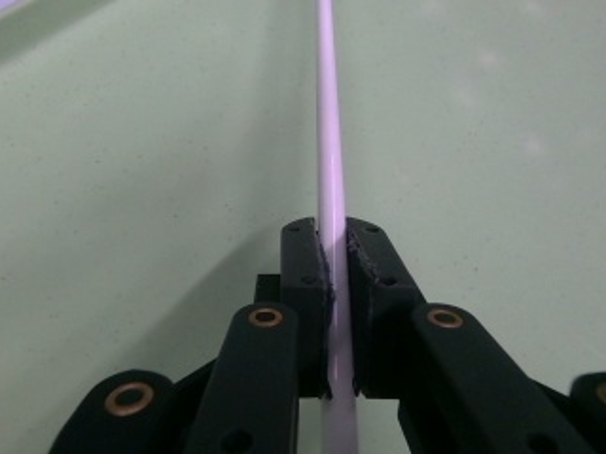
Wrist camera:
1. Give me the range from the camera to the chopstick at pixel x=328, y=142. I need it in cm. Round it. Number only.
13
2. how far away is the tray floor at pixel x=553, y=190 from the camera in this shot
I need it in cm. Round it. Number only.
15
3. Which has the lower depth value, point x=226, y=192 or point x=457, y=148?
point x=226, y=192
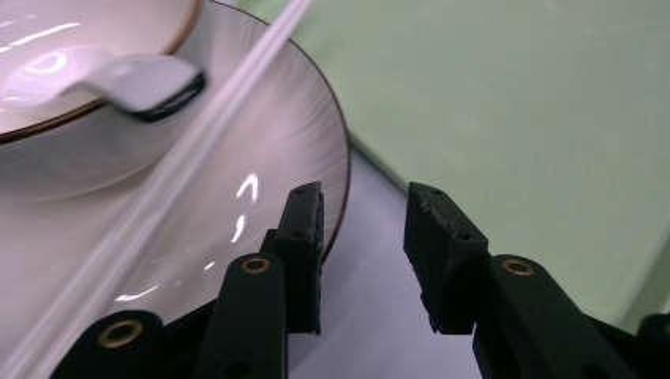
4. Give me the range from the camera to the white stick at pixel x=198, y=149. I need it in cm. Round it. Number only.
16
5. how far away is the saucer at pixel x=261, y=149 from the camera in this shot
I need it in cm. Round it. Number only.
16
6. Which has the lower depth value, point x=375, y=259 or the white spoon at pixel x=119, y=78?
white spoon at pixel x=119, y=78
